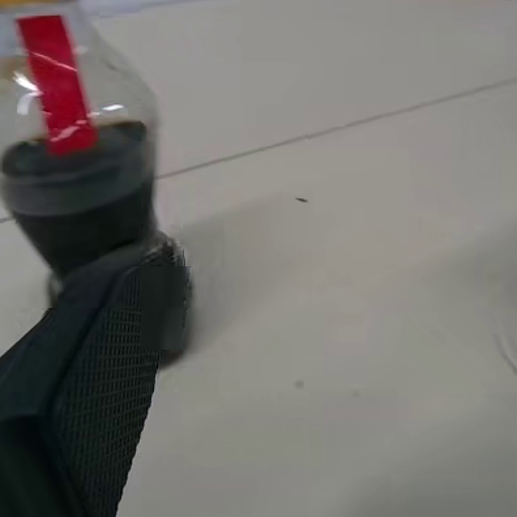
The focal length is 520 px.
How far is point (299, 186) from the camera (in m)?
0.314
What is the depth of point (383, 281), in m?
0.252
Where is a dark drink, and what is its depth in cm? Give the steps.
Location: (80, 204)
Endpoints: (14, 215), (152, 187)
Apparent size = sqrt((152 - 14)^2 + (215 - 187)^2) = 141 px
Physical size ≈ 4.4 cm
Depth = focal length * physical size / apparent size = 520 * 4.4 / 141 = 16.2 cm
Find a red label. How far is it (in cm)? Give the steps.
Location: (71, 132)
Endpoints: (40, 16), (75, 151)
Apparent size = sqrt((75 - 40)^2 + (151 - 16)^2) = 139 px
Physical size ≈ 3.9 cm
Depth = focal length * physical size / apparent size = 520 * 3.9 / 139 = 14.6 cm
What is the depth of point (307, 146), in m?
0.354
